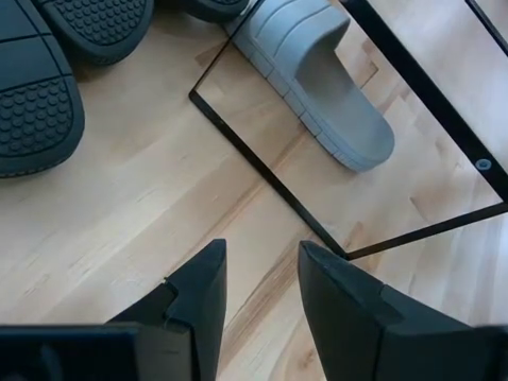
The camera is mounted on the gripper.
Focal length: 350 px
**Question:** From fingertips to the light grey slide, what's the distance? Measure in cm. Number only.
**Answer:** 26

